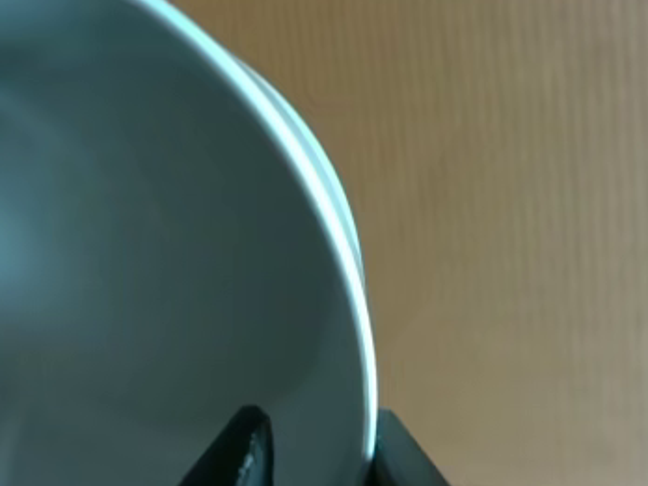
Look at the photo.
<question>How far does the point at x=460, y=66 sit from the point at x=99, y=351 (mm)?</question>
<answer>roughly 305 mm</answer>
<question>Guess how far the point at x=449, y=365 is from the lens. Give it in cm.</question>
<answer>About 41.8 cm.</answer>
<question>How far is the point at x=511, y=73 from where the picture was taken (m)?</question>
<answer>About 0.365 m from the camera.</answer>
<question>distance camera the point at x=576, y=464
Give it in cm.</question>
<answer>It's 40.9 cm away.</answer>
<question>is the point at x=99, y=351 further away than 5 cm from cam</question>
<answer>yes</answer>
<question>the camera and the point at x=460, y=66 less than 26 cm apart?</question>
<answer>no</answer>
